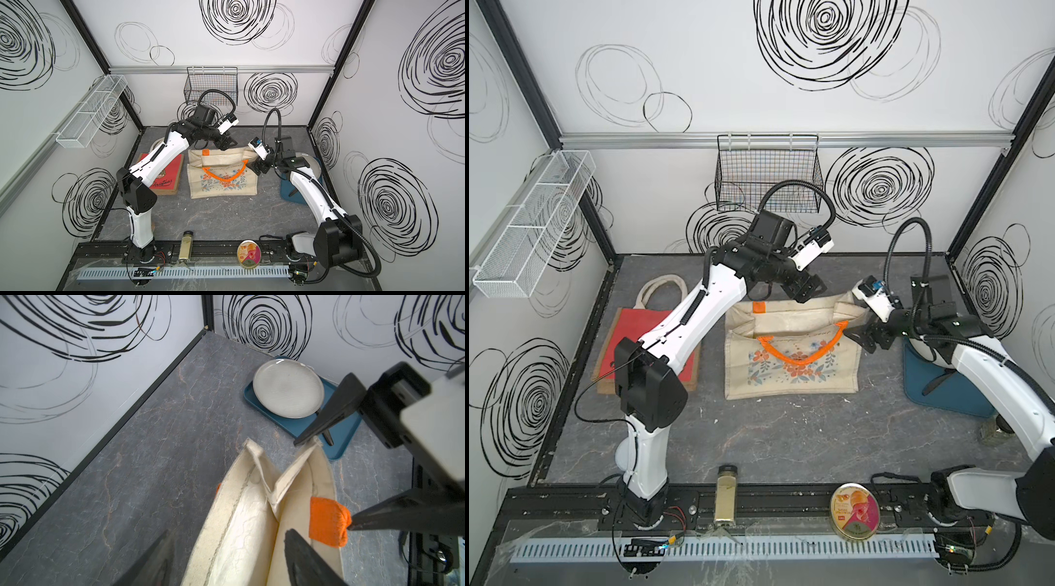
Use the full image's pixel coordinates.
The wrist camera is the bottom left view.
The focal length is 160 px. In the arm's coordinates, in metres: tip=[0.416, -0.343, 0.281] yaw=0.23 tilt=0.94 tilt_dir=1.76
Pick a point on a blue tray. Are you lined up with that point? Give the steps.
Blue tray: pixel (297, 428)
Going straight down, the gripper lands at: (226, 532)
Error right in the picture ≈ 0.192 m
Error up in the picture ≈ 0.227 m
Picture right, in the arm's axes = (cos(yaw), sin(yaw)) = (cos(0.23), sin(0.23)) = (0.974, 0.228)
Picture up, in the arm's axes = (-sin(yaw), cos(yaw)) = (-0.228, 0.974)
Move = error right · picture right + error up · picture up = 0.192 · (0.974, 0.228) + 0.227 · (-0.228, 0.974) = (0.135, 0.265) m
Goal = tip + move = (0.416, -0.343) + (0.135, 0.265) = (0.551, -0.078) m
Length of the move = √(0.135² + 0.265²) = 0.297 m
Lined up (within 0.02 m)? 0.297 ≥ 0.02, so no
